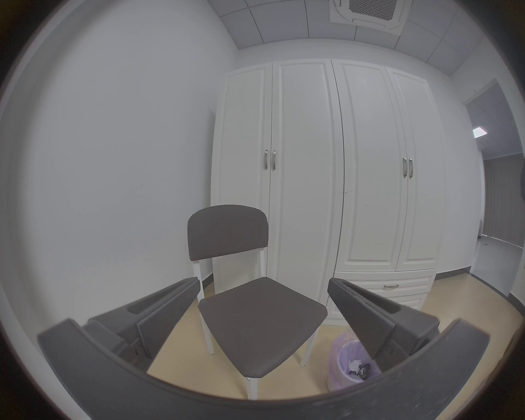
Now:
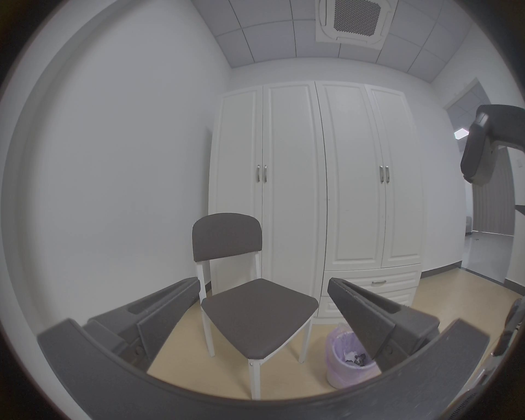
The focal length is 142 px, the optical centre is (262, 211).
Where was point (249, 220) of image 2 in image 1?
[254, 213]
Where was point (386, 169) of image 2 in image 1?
[410, 162]
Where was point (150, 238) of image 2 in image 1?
[148, 230]
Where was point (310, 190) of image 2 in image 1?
[325, 180]
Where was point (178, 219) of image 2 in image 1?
[179, 210]
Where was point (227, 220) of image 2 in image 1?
[228, 214]
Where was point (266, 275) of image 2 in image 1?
[271, 274]
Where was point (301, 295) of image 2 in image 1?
[309, 300]
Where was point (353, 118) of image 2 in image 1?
[374, 102]
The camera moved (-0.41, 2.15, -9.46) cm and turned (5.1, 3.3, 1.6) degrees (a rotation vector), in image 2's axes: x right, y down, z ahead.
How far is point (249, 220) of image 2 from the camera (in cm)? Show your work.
Same point in image 1: (254, 213)
Lens distortion: small
Without the rotation = (254, 213) rotated by (-5.1, -3.3, -1.6) degrees = (246, 226)
Disparity in y = 226 − 220 = 6 px, too small to triangulate
Depth ≈ 75.1 cm
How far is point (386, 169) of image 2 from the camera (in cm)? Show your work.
Same point in image 1: (410, 162)
Lens distortion: too large to triangulate
Depth ≈ 70.4 cm
